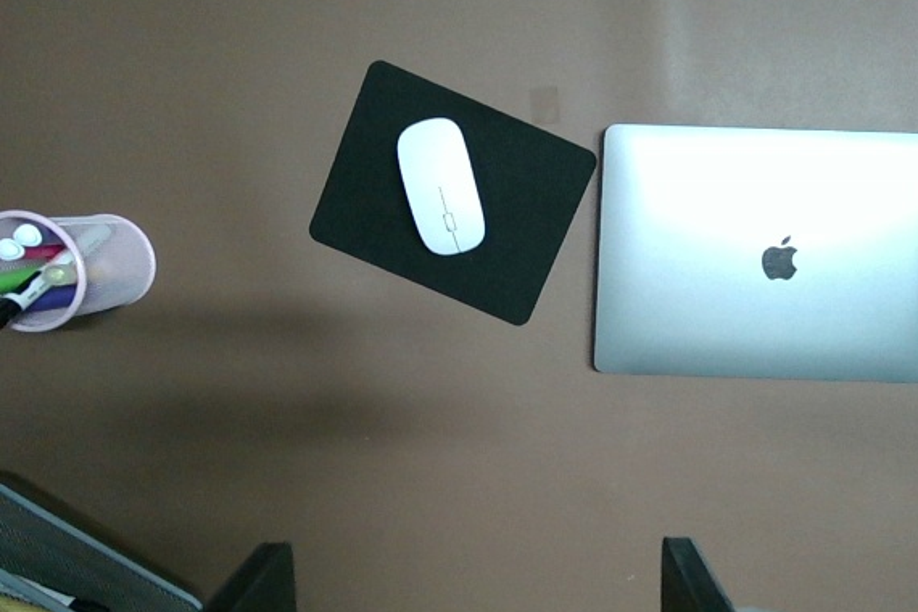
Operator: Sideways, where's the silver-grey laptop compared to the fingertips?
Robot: right 21.6 centimeters
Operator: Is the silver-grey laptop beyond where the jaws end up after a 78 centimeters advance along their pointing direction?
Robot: no
